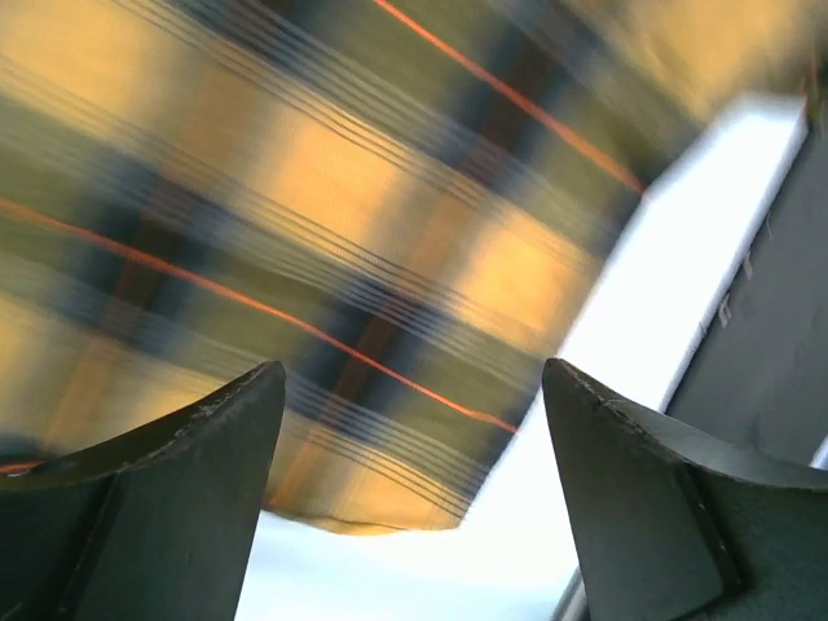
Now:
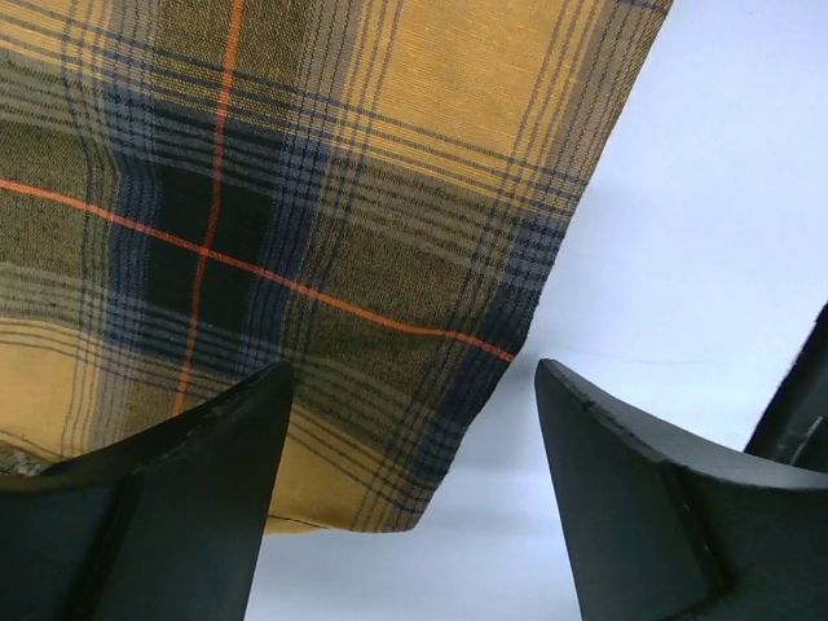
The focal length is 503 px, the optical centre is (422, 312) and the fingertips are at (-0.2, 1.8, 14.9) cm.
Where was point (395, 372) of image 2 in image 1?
[446, 435]
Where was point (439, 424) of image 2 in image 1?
[476, 467]
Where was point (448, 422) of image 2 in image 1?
[482, 466]
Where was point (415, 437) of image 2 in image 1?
[463, 475]
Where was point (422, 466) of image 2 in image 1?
[467, 491]
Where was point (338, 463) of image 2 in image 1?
[416, 491]
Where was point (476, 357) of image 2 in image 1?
[500, 431]
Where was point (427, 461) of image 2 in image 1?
[469, 488]
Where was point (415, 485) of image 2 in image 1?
[462, 502]
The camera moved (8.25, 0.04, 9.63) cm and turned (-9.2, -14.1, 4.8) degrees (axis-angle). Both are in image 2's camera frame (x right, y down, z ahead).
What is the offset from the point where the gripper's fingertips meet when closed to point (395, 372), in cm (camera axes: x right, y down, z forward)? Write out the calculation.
In image 1: (446, 435)
Lens distortion: small
Without the rotation = (446, 435) rotated by (9.2, 14.1, -4.8) degrees = (579, 347)
Disparity in x = 579 − 395 = 184 px
Pixels from centre = 579 − 422 = 157 px
Depth = (focal length × move right − pixels from centre × move ahead) / disparity = (503 × 8.25 − 157 × 9.63) / 184 = (4149.75 − 1511.91) / 184 = 2637.84 / 184 = 14.3 cm
Right of the camera = (x − centre x) × depth / focal length = (395 − 422) × 14.3 / 503 = -0.8 cm
Down from the camera = (y − centre y) × depth / focal length = (372 − 312) × 14.3 / 503 = 1.7 cm
Offset = (right, down, depth) − fingertips = (-0.8, 1.7, 14.3) − (-0.2, 1.8, 14.9) = (-0.6, -0.1, -0.6) cm
Between the fingers? yes
